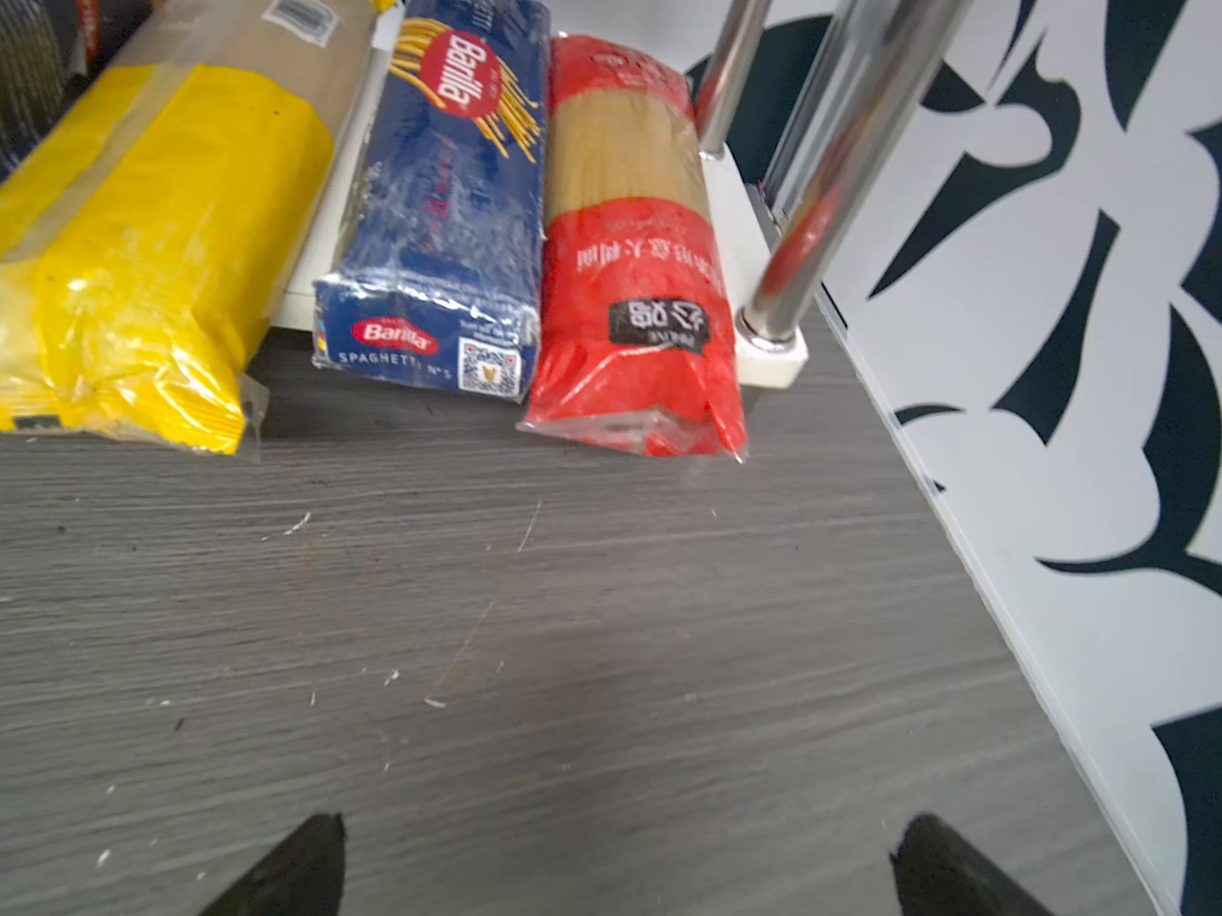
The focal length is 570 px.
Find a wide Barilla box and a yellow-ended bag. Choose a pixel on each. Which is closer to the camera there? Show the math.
Wide Barilla box: pixel (427, 295), depth ≈ 17.3 cm
Yellow-ended bag: pixel (87, 313), depth ≈ 14.7 cm
Depths: 14.7 < 17.3
Closer: yellow-ended bag
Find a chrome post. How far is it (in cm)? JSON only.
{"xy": [829, 189], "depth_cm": 21.4}
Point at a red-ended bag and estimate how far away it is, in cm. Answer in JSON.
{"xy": [637, 366], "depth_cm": 18.2}
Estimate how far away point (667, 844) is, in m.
0.203
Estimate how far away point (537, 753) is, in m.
0.208
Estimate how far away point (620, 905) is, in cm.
19.0
